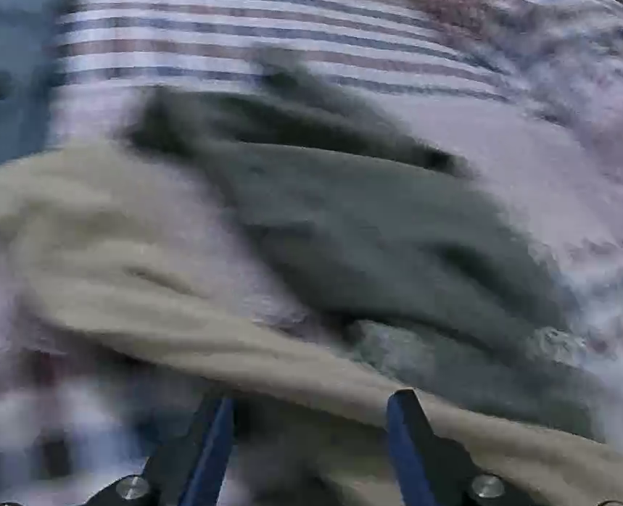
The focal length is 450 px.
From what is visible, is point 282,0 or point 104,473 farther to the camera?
point 282,0

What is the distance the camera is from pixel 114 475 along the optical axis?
6.15 inches

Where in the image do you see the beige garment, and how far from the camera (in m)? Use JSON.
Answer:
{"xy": [146, 263], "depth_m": 0.194}

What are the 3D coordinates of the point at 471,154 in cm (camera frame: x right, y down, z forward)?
(14.0, -8.8, 37.2)

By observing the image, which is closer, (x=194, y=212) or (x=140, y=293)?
(x=140, y=293)

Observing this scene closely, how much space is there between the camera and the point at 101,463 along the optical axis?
158 millimetres

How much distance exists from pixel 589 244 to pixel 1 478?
45.5cm

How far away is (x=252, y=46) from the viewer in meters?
0.378

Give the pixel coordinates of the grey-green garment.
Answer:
(363,212)

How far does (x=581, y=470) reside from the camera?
171 millimetres

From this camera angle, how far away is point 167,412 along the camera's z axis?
0.596 feet

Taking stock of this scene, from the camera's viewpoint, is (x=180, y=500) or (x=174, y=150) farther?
(x=174, y=150)

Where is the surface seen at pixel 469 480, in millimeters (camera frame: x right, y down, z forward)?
(31, 44, 75)

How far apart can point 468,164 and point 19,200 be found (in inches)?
12.89

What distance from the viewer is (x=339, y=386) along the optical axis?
0.167 metres

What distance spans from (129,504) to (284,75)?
1.113ft

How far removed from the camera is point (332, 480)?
0.568ft

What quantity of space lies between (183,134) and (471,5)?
0.556 m

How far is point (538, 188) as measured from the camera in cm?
37.5
